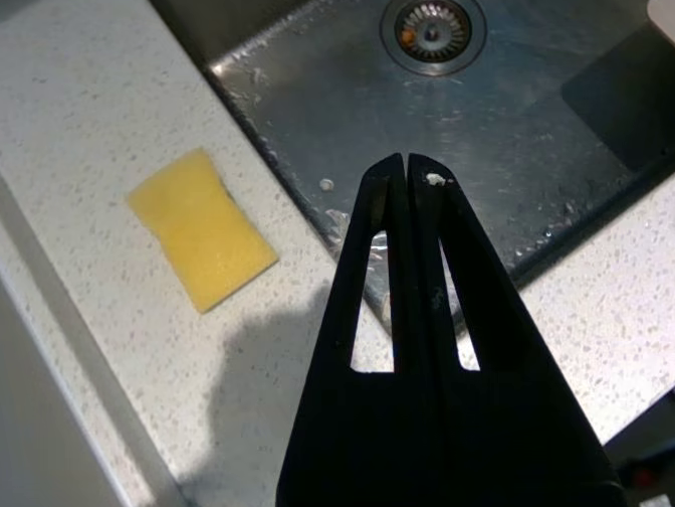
What is the position of the yellow sponge expressed in the camera frame? Axes: x right, y down, z forward. Answer in cm. Answer: -8.9, 3.4, 41.3
